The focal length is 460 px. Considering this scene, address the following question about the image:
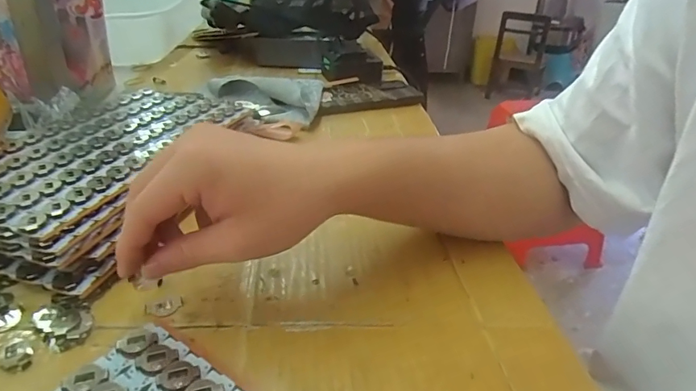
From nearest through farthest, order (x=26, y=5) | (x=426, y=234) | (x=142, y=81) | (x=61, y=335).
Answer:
(x=61, y=335) < (x=426, y=234) < (x=26, y=5) < (x=142, y=81)

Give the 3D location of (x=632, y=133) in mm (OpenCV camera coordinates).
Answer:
(169, -38, 289)

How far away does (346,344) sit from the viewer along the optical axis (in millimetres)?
267

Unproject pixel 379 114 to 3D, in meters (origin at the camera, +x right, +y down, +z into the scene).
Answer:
(0.038, -0.102, 0.572)

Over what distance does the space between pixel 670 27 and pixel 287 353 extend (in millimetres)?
264

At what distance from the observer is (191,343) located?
10.30 inches

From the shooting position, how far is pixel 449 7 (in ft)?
7.939

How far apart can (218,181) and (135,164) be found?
0.156 meters

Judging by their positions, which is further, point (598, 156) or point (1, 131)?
point (1, 131)

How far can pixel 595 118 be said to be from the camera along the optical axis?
305 millimetres

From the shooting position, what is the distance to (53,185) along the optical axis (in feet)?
1.060

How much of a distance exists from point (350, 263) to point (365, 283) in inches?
0.74

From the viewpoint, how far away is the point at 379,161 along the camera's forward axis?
28.9 centimetres

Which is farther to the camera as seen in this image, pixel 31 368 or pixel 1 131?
pixel 1 131

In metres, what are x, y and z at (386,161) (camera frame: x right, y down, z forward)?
(0.023, -0.022, 0.293)

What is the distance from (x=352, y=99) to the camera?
22.99 inches

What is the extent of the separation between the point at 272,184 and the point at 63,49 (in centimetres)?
42.0

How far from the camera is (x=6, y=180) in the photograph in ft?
1.085

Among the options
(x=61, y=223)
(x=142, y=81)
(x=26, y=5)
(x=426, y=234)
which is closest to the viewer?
(x=61, y=223)

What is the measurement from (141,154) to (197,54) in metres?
0.498

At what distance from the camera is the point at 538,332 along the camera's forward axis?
28.0cm

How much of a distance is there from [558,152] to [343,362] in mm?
205
